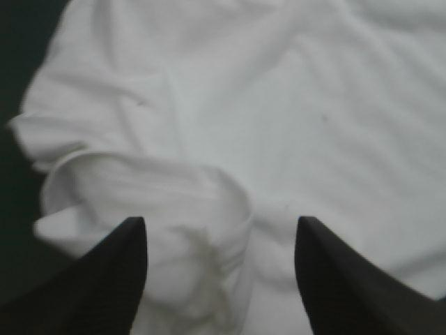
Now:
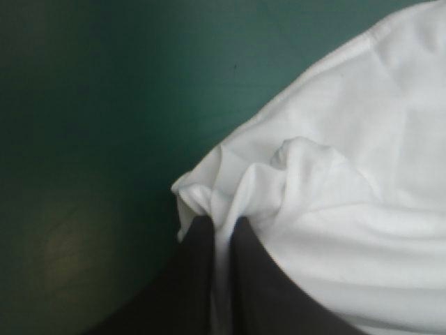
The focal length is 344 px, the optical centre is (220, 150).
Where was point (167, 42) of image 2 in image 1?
out of view
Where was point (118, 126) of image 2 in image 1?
out of view
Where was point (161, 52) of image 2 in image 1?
out of view
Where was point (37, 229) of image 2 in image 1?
out of view
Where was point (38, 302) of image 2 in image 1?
out of view
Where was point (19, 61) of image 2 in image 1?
out of view
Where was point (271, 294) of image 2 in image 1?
on the gripper
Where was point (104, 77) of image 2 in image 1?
out of view
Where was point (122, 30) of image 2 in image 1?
out of view
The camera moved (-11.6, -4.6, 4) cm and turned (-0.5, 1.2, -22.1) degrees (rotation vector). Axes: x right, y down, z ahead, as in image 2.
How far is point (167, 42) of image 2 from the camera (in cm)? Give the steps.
Match in image 1: out of view, so can't triangulate
Estimated depth ~ 19.9 cm
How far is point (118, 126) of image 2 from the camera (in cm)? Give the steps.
Match in image 1: out of view, so can't triangulate
Estimated depth ~ 19.5 cm
